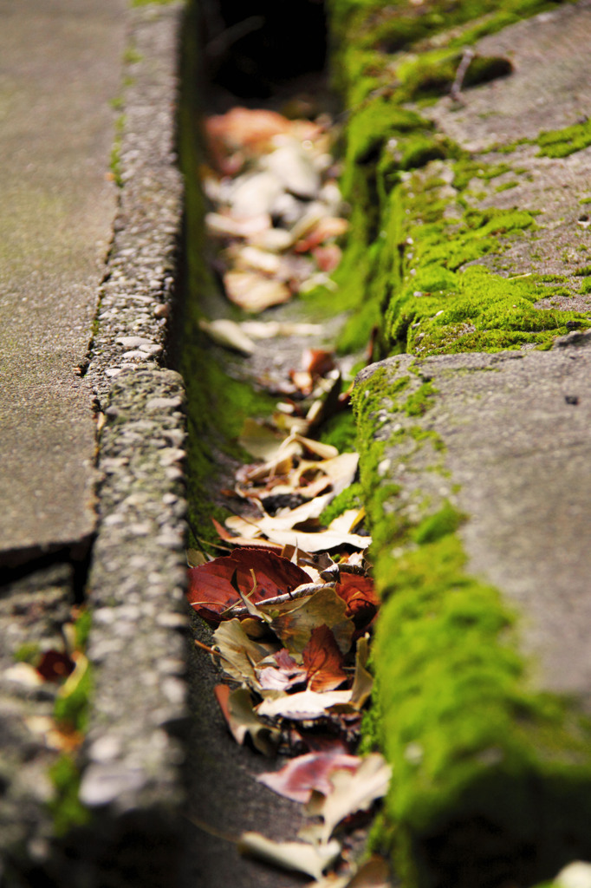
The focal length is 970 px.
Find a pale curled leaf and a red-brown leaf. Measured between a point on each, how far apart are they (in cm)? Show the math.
Pale curled leaf: pixel (317, 539), depth ≈ 59.4 cm
Red-brown leaf: pixel (241, 564), depth ≈ 56.7 cm
Offset in the image plane ≈ 4.7 cm
Depth offset = 59.4 − 56.7 = 2.7 cm
Straight-line distance = √(offset in the image plane² + depth offset²) = √(4.7² + 2.7²) = 5.4 cm
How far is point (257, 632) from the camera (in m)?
0.548
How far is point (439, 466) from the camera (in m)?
0.488
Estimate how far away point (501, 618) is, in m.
0.424
